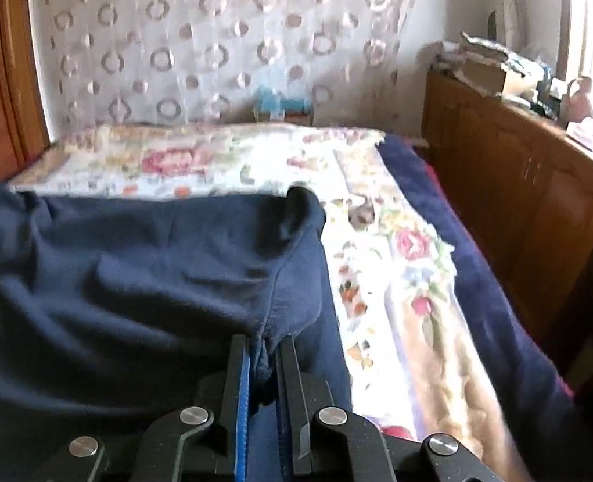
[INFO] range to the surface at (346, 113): 80 inches
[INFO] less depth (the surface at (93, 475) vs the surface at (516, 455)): the surface at (93, 475)
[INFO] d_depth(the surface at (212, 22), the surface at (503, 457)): 51 inches
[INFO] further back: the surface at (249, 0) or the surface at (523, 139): the surface at (249, 0)
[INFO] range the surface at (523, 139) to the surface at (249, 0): 59 inches
